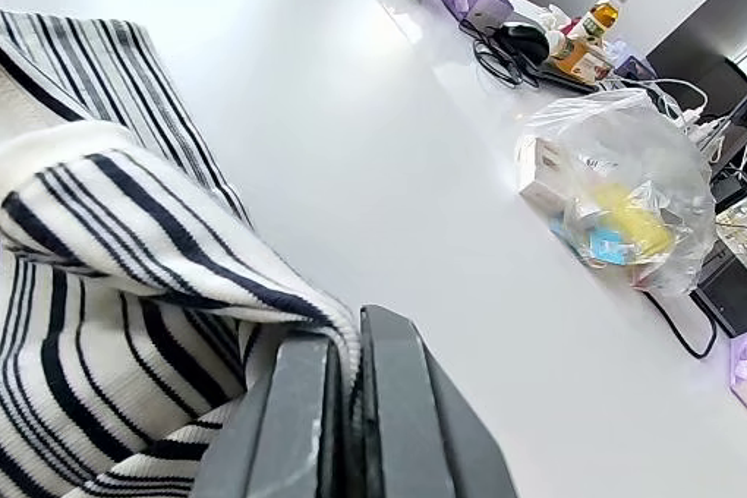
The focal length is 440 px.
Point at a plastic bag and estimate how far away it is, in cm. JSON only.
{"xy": [639, 214], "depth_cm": 48.9}
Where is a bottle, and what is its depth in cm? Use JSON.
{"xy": [599, 19], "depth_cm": 81.9}
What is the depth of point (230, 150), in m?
0.301
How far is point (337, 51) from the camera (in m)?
0.466
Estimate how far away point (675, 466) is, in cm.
37.1
